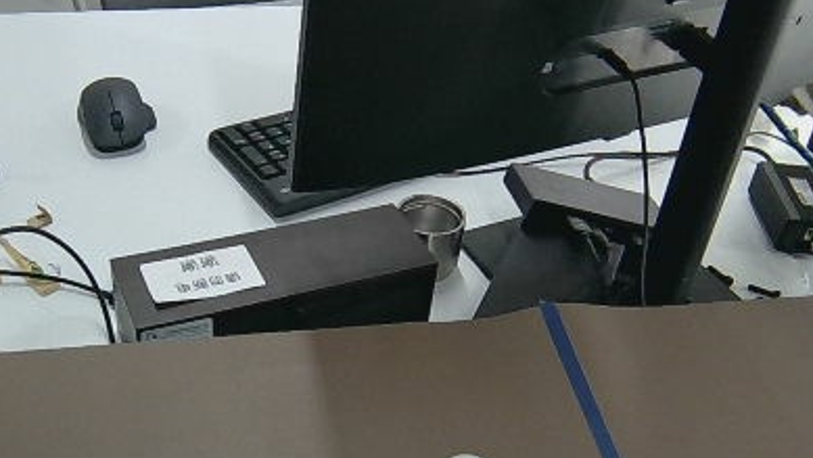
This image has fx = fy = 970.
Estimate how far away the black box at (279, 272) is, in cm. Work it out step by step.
True span ≈ 23.0 cm
Opposite edges: (116, 285), (433, 261)
Span in pixels = √((433 - 116)² + (285 - 261)²) = 318 px
Depth = focal length · true span / span in pixels = 970 · 23.0 / 318 = 70.2 cm
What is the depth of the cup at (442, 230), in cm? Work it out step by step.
True span ≈ 6.1 cm
Opposite edges: (423, 194), (457, 259)
Span in pixels = √((457 - 423)² + (259 - 194)²) = 73 px
Depth = focal length · true span / span in pixels = 970 · 6.1 / 73 = 81.1 cm
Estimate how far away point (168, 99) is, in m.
1.002
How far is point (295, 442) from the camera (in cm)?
53.0
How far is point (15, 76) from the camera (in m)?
1.027
